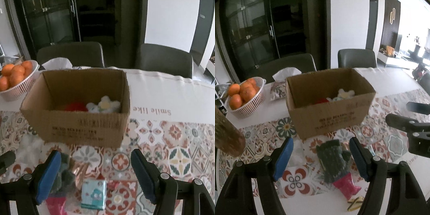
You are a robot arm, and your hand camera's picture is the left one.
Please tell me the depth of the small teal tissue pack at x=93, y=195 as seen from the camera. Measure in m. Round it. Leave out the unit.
0.22

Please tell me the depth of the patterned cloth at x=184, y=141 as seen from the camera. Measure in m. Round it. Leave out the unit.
0.34

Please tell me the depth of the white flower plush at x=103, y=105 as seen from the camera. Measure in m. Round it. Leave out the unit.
0.33

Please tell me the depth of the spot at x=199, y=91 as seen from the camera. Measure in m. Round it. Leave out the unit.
0.51

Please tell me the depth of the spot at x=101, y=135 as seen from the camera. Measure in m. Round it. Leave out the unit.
0.27

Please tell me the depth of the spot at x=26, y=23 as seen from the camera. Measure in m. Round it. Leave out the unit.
1.06

